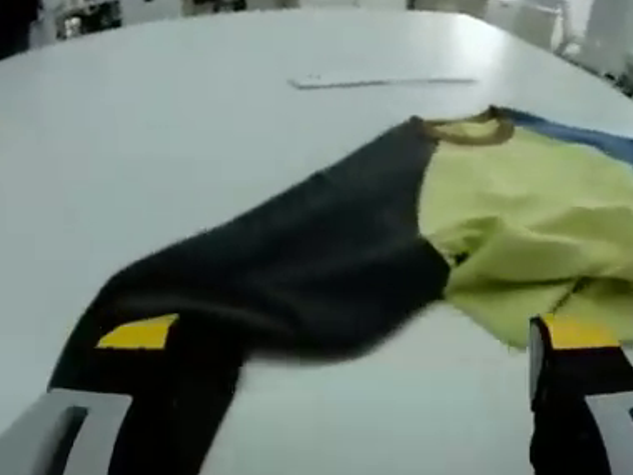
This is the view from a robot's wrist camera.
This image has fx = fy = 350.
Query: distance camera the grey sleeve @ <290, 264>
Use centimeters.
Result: I'd say 21.6 centimeters.
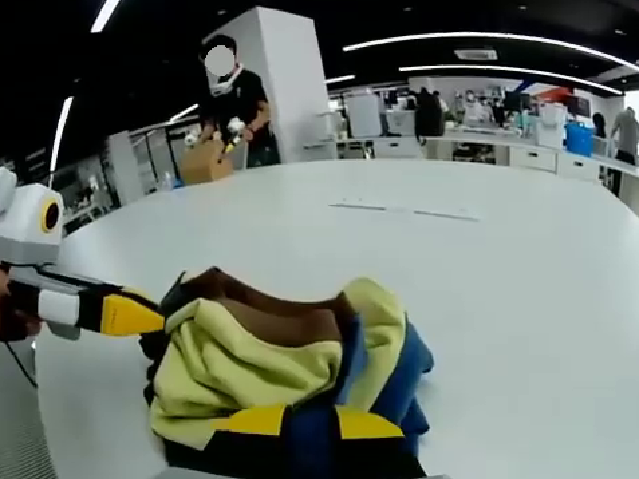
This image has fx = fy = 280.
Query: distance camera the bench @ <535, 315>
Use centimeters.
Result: I'd say 19.0 centimeters.
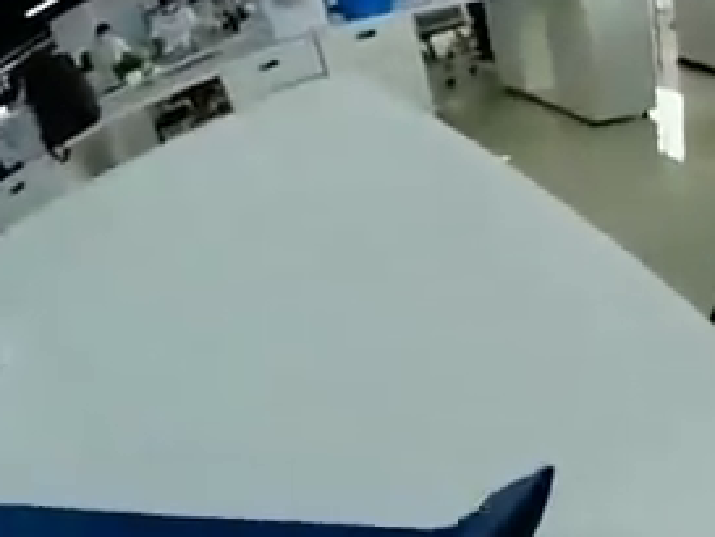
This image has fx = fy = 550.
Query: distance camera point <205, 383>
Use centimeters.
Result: I'd say 25.5 centimeters.
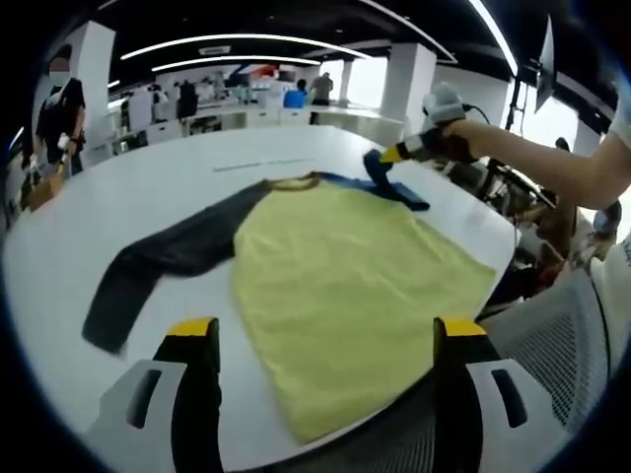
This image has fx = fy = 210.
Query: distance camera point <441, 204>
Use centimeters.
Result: I'd say 46.8 centimeters.
